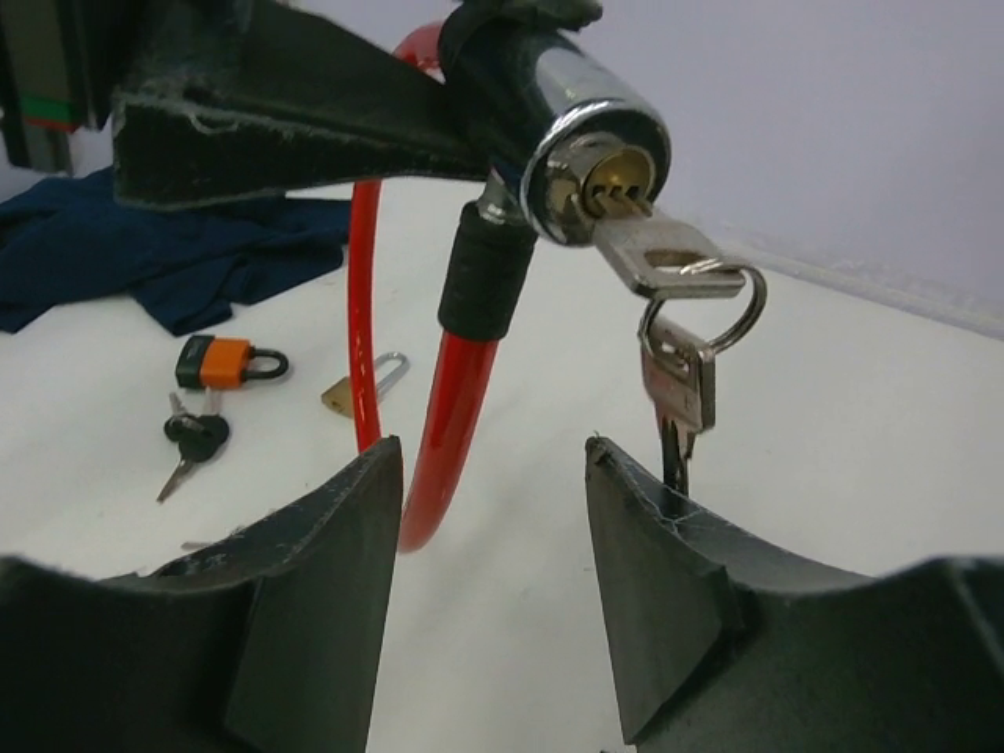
Before I go further, how long is the orange padlock in centimetres?
7.2 cm

Can you see whether the spare key or the orange padlock is farther from the camera?
The orange padlock

Please determine how far apart the spare key at (678, 385) and the chrome cylinder at (596, 165) are. [centimetres]
4.0 cm

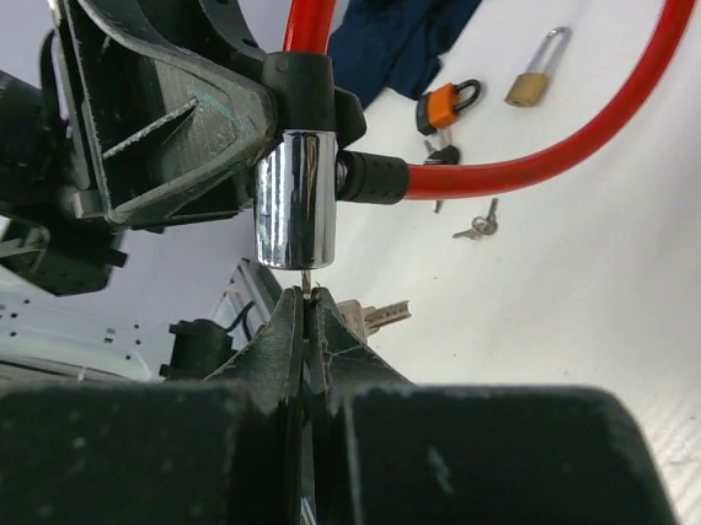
Before I go further, how long is the chrome cylinder in centimetres?
3.7 cm

Please determine how far apart the key at (308, 282) and the chrome cylinder at (293, 197) are. [centimetres]
2.6 cm

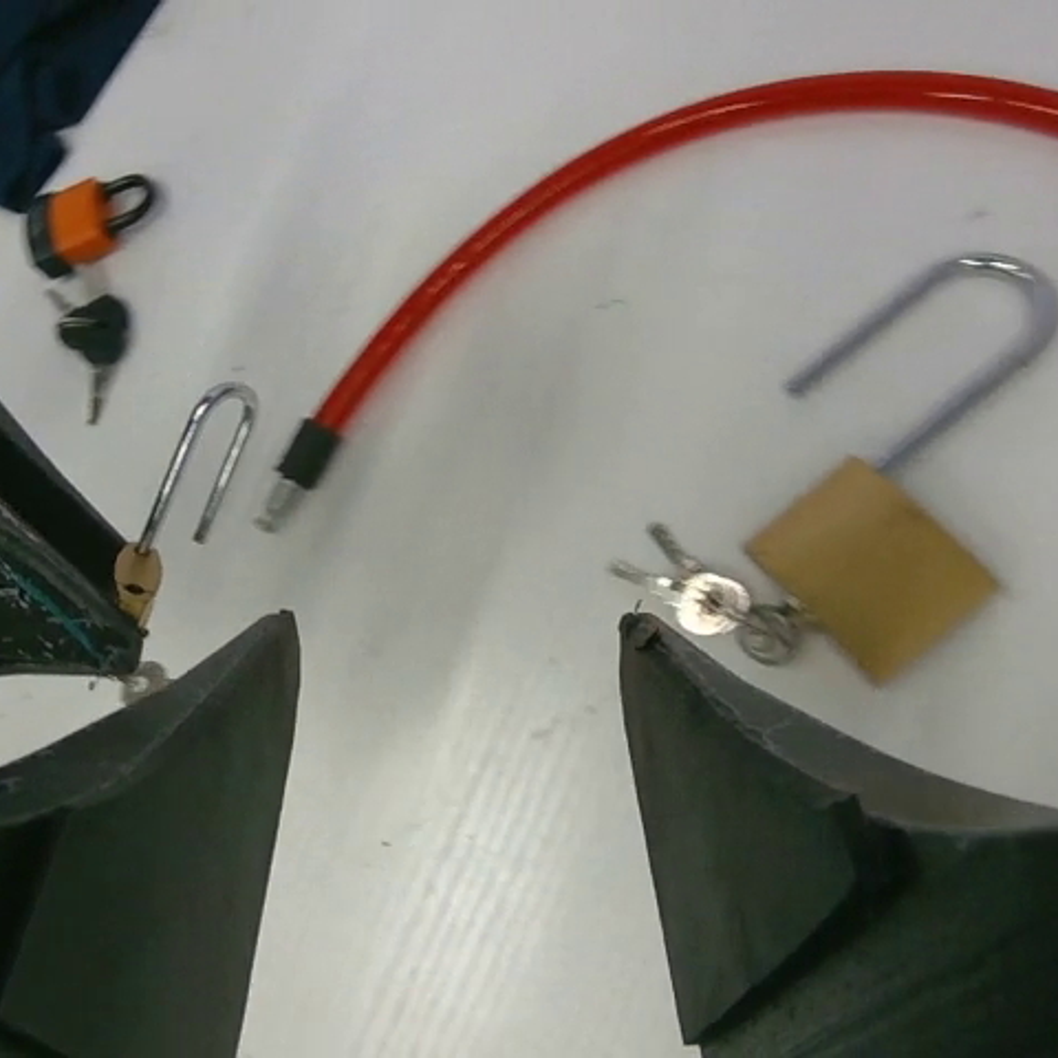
Please determine how far apart the orange padlock at (91, 217) and the black-headed key at (98, 331) are. [centimetres]
6.7 cm

